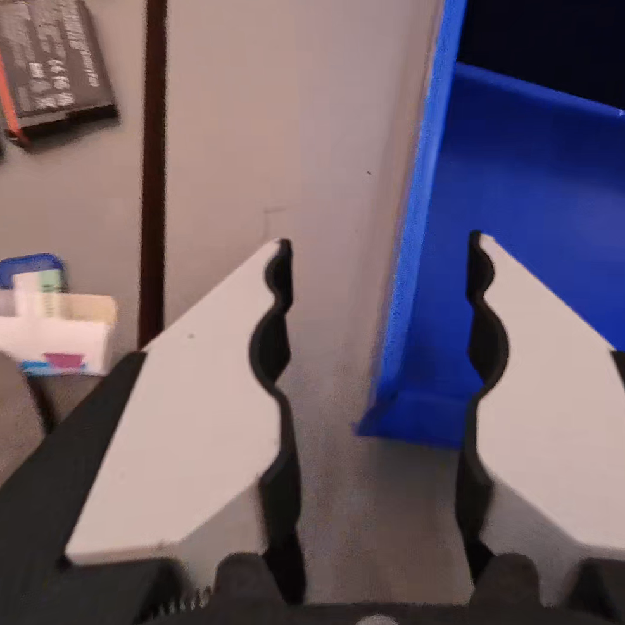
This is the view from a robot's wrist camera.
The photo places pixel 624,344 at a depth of 0.196 meters.
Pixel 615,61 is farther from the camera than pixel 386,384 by 0.051 meters.
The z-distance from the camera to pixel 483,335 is 0.098 meters.
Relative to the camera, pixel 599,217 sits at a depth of 0.200 meters.
